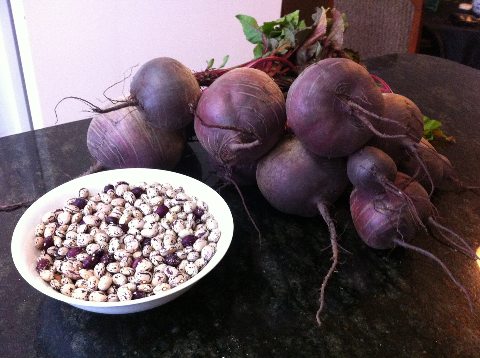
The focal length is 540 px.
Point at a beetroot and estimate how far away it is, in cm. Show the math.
Pixel: (303, 187)
Edges: (282, 138), (320, 322)
Size in the image = sqrt((320 - 282)**2 + (322 - 138)**2) = 188 px
True size ~ 16.5 cm
Distance from the camera = focal length * true size / size in the image = 540 * 16.5 / 188 = 47.4 cm
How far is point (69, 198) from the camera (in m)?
0.484
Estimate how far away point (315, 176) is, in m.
0.466
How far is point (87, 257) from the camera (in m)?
0.424
